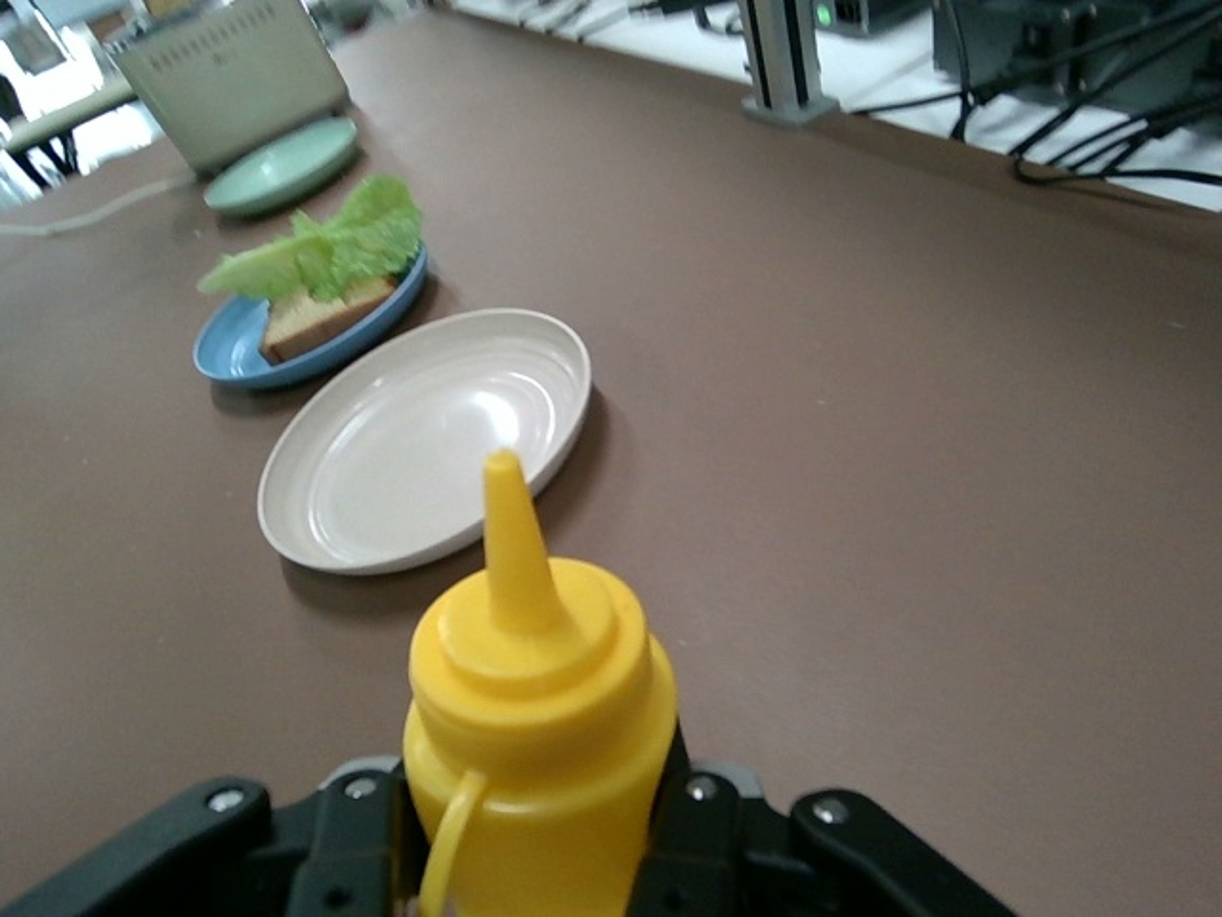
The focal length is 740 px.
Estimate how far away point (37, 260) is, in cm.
102.2
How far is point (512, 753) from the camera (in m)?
0.097
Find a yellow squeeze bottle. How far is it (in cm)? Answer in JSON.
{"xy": [541, 717], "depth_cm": 9.6}
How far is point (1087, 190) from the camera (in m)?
0.409
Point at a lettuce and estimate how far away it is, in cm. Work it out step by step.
Position in the image: (371, 239)
Edge pixels: (240, 295), (417, 209)
Size in pixels = √((417 − 240)² + (295 − 209)²) = 197 px
Real size ≈ 14.8 cm
Depth = focal length × real size / size in pixels = 740 × 14.8 / 197 = 55.6 cm
